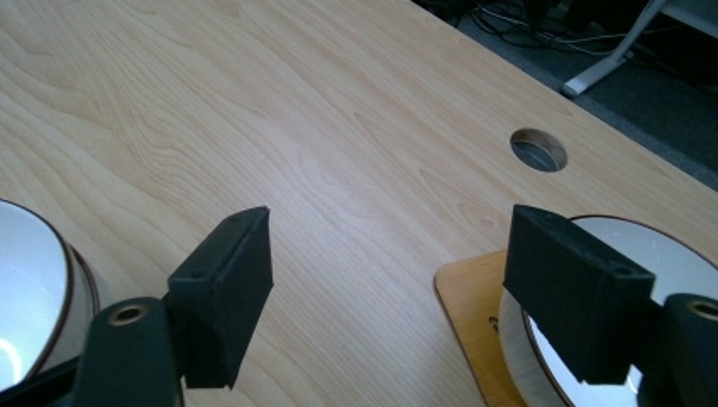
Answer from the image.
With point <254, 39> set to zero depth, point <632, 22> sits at 123 centimeters.
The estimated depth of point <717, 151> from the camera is 131 centimeters.
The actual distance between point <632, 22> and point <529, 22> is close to 44 centimeters.
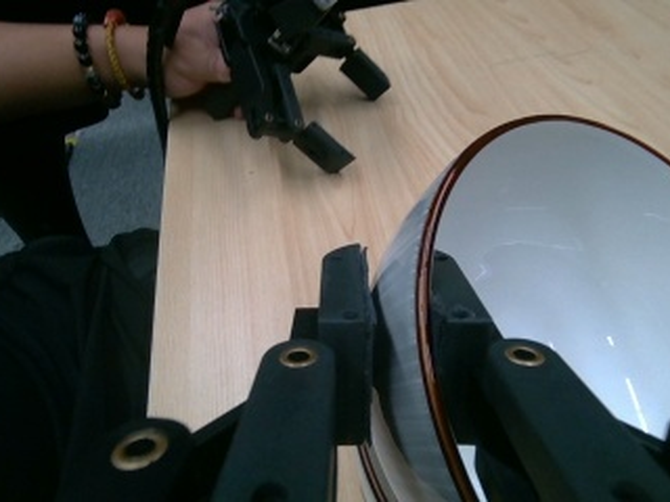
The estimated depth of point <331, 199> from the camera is 32 centimeters.
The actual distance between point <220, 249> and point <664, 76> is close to 38 centimeters.
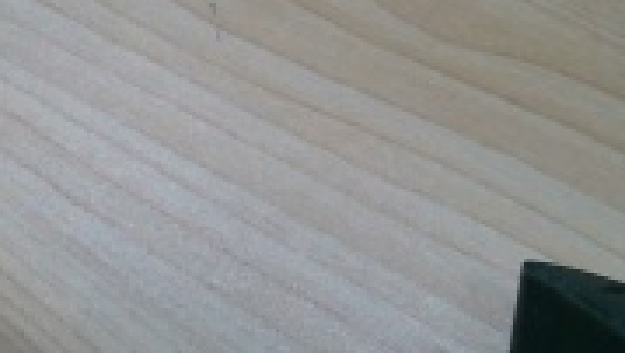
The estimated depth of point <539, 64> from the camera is 15 centimeters.
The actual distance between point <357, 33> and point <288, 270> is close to 5 centimeters.
